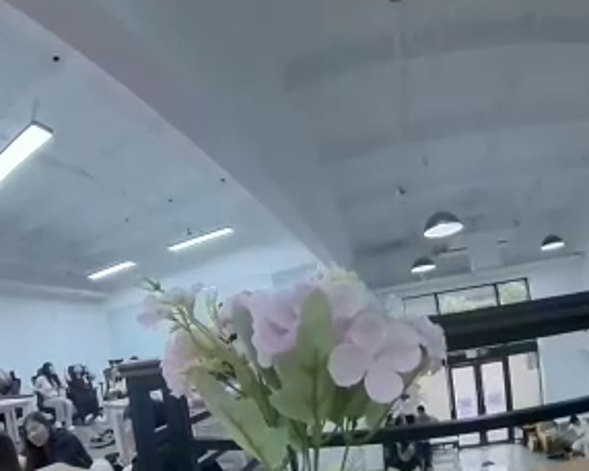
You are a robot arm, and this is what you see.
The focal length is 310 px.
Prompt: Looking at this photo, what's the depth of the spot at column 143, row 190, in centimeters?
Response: 457.9

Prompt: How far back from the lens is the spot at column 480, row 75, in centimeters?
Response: 323.7

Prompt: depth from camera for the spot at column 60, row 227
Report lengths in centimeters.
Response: 482.7

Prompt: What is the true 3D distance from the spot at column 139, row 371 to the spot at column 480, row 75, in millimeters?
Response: 4191

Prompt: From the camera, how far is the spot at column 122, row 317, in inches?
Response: 236.3

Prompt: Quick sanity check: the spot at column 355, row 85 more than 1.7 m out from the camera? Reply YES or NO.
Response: YES.

